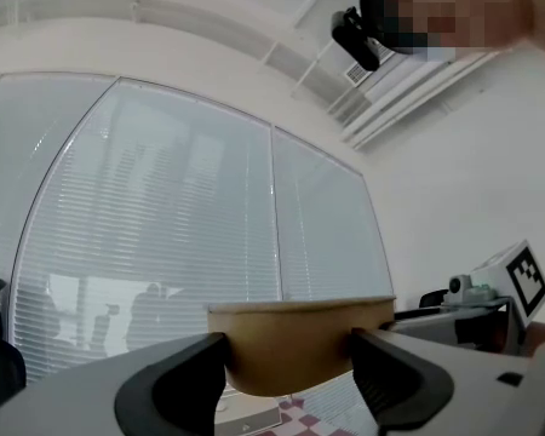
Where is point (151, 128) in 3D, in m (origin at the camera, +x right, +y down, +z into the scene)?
(-0.603, -0.460, 0.821)

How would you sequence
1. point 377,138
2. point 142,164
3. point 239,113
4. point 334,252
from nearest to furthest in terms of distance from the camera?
point 142,164 < point 334,252 < point 239,113 < point 377,138

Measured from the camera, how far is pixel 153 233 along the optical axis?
0.637m

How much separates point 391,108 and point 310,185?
4.315ft

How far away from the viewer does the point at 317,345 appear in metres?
0.072

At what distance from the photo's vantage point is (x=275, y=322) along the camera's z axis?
7.0cm

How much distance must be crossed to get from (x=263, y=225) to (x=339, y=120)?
6.503 ft

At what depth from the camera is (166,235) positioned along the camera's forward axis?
66.0 centimetres

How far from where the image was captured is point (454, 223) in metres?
1.118

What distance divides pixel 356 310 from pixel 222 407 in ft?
2.016

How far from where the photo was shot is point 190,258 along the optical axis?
0.669 m

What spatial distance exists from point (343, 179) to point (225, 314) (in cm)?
164.0

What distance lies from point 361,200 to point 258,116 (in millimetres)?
1099

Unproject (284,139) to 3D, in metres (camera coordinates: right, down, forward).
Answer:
(0.077, -0.580, 1.329)

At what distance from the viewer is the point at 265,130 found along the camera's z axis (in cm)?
127.2

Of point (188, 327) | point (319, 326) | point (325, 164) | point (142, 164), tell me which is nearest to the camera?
point (319, 326)

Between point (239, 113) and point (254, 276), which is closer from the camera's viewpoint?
point (254, 276)

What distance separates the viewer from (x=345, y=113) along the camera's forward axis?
6.880ft

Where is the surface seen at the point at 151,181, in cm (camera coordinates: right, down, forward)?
(-50.8, -16.8, 71.9)

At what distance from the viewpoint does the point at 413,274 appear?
130.1 centimetres

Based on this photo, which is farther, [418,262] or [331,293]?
[418,262]

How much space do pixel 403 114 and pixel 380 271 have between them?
1589 millimetres

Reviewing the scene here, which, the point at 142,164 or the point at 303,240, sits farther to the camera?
the point at 303,240
